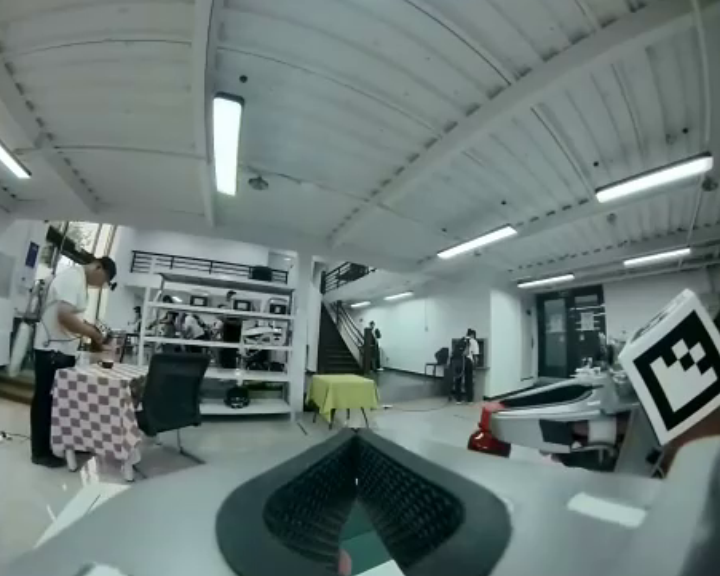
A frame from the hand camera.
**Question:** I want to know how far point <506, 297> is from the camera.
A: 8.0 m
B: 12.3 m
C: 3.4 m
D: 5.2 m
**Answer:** D

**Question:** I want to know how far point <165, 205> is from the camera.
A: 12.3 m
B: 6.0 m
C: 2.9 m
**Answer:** C

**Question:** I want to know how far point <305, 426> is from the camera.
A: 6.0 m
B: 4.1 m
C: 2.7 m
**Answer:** C

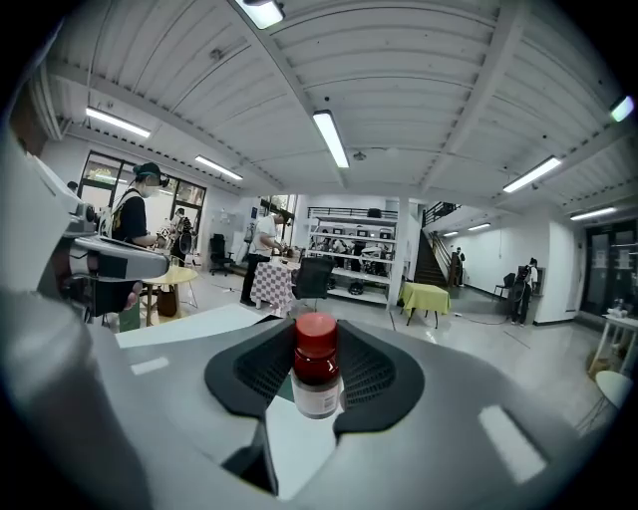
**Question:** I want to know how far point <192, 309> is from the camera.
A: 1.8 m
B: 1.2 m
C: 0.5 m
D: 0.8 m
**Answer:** A

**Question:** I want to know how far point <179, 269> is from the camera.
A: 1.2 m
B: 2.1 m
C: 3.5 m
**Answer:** A

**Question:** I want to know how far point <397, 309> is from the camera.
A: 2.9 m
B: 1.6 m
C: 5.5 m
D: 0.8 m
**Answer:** A

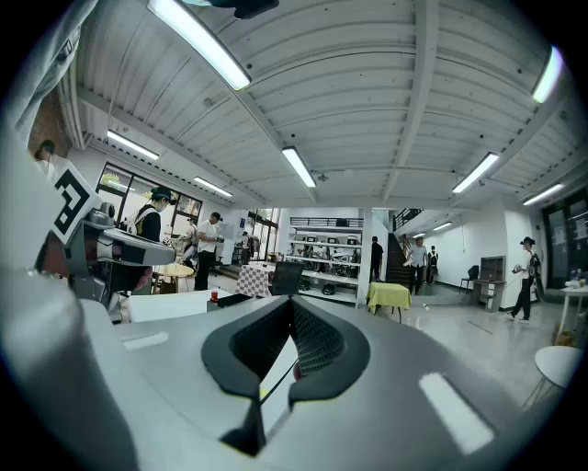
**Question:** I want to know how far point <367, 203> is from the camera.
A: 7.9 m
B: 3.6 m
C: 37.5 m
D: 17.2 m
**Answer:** B

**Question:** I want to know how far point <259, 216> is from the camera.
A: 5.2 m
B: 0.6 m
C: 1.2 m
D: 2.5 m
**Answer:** A

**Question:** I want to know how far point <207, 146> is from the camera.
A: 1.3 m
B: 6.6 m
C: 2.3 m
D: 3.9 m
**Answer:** C

